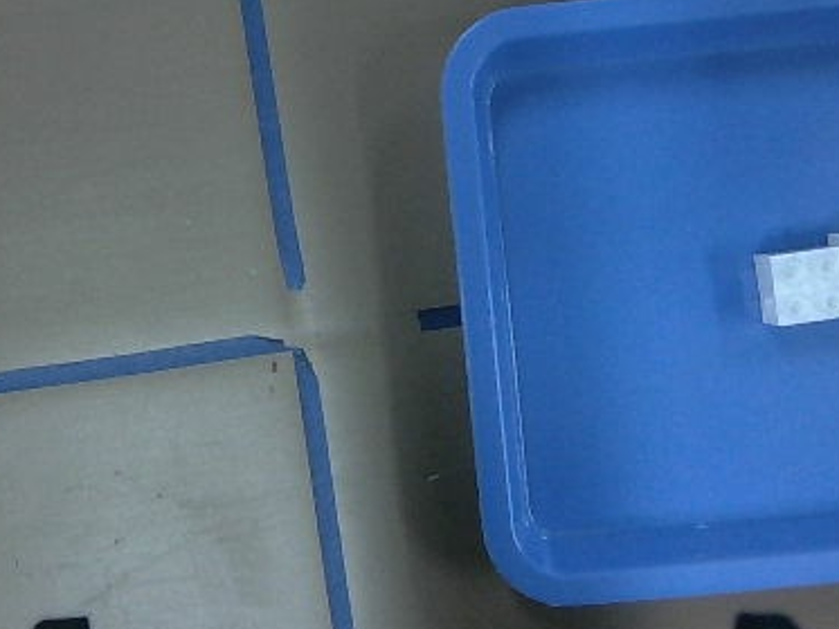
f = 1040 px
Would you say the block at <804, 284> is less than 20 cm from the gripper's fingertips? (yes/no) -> No.
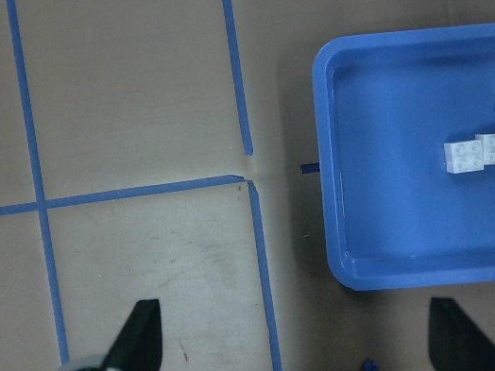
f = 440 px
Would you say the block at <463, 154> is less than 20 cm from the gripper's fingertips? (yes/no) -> No.
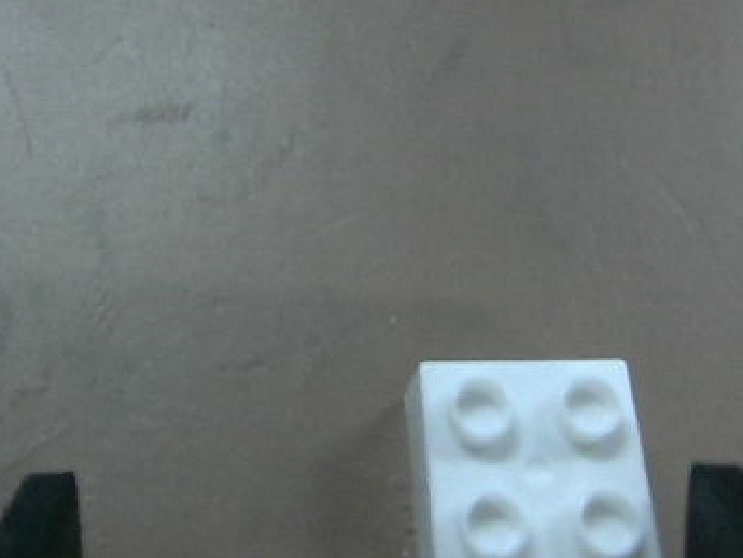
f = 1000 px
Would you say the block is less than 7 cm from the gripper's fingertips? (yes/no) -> Yes.
